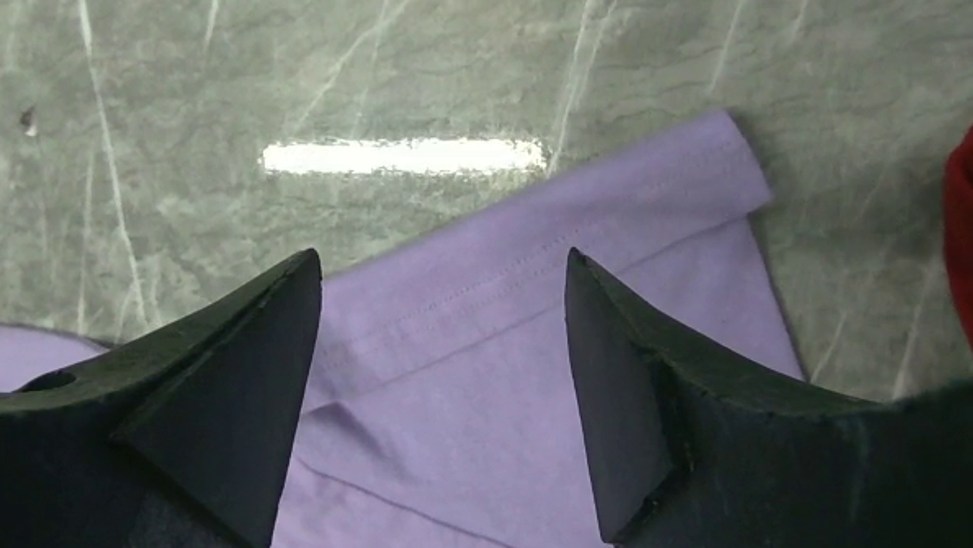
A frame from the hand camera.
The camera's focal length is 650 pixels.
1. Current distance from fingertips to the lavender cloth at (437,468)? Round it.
13 cm, roughly.
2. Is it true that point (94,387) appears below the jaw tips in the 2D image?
Yes.
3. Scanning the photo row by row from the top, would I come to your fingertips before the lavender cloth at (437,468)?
Yes.
